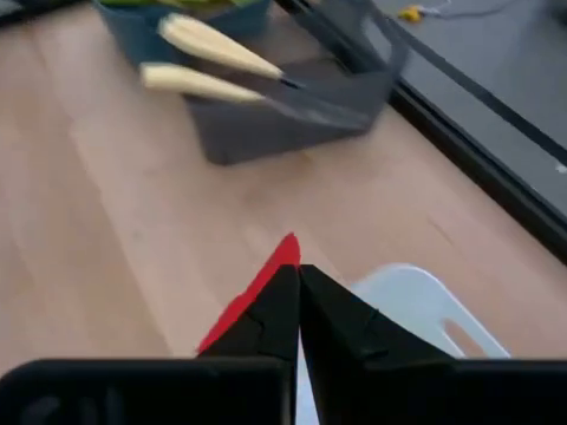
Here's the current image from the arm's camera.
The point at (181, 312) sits 286 mm from the camera.
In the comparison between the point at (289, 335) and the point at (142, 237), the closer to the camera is the point at (289, 335).
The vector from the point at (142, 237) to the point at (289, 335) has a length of 279 mm.
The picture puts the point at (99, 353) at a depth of 267 mm.
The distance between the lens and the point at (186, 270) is 304 mm.
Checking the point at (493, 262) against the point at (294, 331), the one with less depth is the point at (294, 331).
